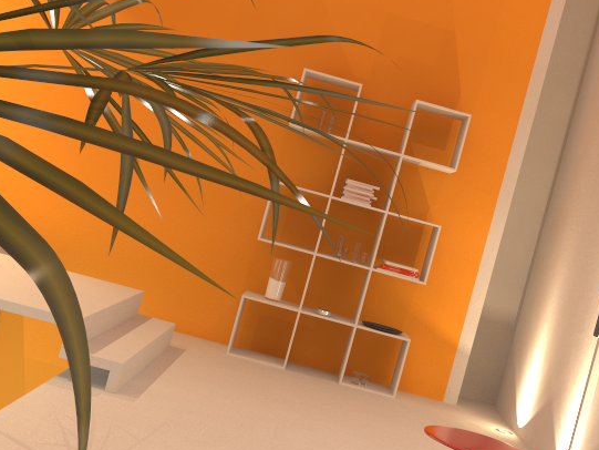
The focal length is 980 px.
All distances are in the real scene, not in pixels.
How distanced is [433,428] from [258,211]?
3.71 m

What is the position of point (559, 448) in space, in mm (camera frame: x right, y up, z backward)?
(1466, -1259, -5444)

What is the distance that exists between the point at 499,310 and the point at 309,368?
161 centimetres

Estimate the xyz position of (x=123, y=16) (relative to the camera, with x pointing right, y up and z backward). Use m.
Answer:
(-1.24, 1.48, -7.07)

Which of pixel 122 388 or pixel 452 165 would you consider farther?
pixel 452 165

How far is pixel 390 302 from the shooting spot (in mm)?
7046

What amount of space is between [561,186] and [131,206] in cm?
311

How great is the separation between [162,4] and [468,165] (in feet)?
8.09

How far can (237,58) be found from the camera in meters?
7.05

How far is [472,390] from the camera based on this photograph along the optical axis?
7537mm

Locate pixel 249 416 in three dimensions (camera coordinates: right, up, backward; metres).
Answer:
(-0.25, -0.97, -5.03)

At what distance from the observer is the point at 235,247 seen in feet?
23.2

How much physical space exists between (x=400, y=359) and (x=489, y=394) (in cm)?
112

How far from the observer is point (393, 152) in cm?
663

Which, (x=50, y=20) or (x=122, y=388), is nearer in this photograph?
(x=122, y=388)

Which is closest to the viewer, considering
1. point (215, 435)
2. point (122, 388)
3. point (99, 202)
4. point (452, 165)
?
point (99, 202)

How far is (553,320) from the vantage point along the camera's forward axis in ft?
20.7

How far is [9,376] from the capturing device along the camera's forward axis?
7121 millimetres

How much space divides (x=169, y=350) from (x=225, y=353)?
1.81ft

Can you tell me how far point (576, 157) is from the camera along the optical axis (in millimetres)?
6855

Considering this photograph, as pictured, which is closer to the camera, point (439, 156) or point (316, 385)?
point (316, 385)

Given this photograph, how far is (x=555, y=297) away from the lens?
6.41m

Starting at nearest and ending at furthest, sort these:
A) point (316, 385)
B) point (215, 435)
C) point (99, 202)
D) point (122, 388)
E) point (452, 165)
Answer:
1. point (99, 202)
2. point (215, 435)
3. point (122, 388)
4. point (316, 385)
5. point (452, 165)
